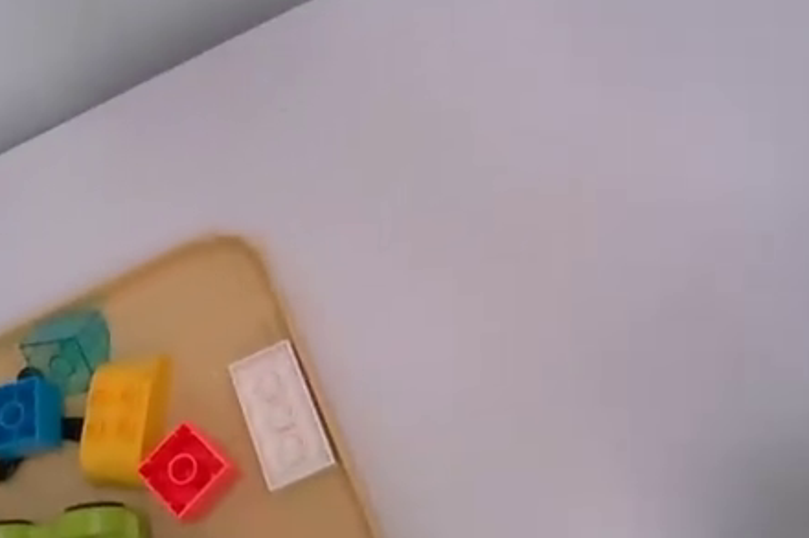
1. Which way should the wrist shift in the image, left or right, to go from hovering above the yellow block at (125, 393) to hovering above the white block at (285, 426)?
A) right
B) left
A) right
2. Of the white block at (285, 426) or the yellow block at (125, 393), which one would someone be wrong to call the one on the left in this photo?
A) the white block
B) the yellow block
A) the white block
